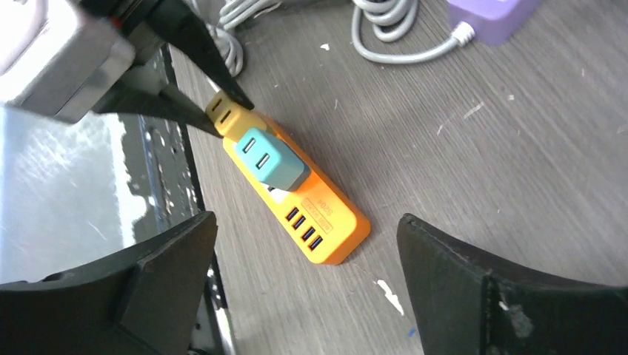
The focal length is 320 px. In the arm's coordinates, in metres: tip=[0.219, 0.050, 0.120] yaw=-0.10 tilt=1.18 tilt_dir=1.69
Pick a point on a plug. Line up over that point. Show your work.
Plug: pixel (275, 166)
Where the gripper would land: (374, 238)
Offset right in the picture ~ -0.044 m
Offset up in the picture ~ 0.045 m
Picture right, in the arm's axes = (cos(yaw), sin(yaw)) = (cos(-0.10), sin(-0.10)) = (0.995, -0.100)
Picture up, in the arm's axes = (-sin(yaw), cos(yaw)) = (0.100, 0.995)
Move = offset right * picture right + offset up * picture up = -0.044 * (0.995, -0.100) + 0.045 * (0.100, 0.995) = (-0.039, 0.049) m
Target = tip + move = (0.219, 0.050) + (-0.039, 0.049) = (0.180, 0.099) m
Length of the move = sqrt((-0.039)**2 + 0.049**2) = 0.063 m
Lined up to begin with (within 0.02 m)? 0.063 >= 0.02, so no
